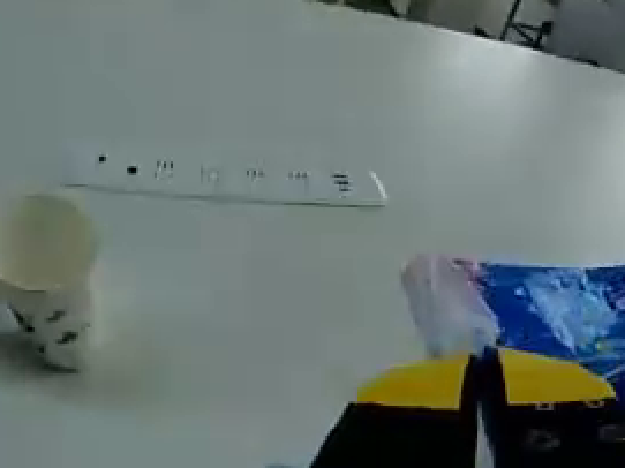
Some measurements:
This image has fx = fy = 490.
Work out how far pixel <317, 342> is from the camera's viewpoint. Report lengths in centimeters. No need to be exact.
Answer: 32 cm
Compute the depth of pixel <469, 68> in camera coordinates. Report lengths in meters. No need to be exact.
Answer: 0.79 m
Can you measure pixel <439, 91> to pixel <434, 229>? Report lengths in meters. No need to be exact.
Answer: 0.33 m
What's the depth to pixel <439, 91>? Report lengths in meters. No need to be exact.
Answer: 0.68 m
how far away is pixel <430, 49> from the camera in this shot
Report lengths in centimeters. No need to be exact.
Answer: 82 cm
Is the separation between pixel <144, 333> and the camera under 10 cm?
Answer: No
